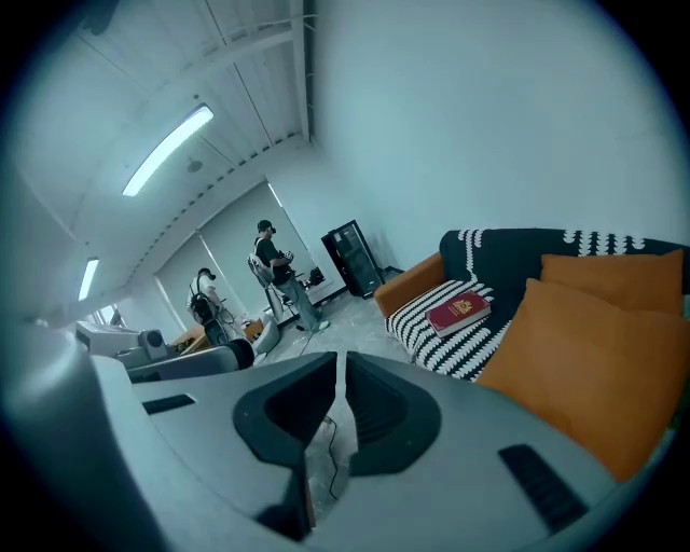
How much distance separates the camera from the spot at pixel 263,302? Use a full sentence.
Looking through the camera, the spot at pixel 263,302 is about 2.91 m away.
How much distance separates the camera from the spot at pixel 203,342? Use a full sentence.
Looking through the camera, the spot at pixel 203,342 is about 2.06 m away.
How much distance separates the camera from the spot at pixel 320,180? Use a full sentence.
Looking through the camera, the spot at pixel 320,180 is about 2.51 m away.
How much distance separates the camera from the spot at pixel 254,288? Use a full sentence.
Looking through the camera, the spot at pixel 254,288 is about 2.83 m away.
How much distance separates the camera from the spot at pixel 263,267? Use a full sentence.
Looking through the camera, the spot at pixel 263,267 is about 1.86 m away.
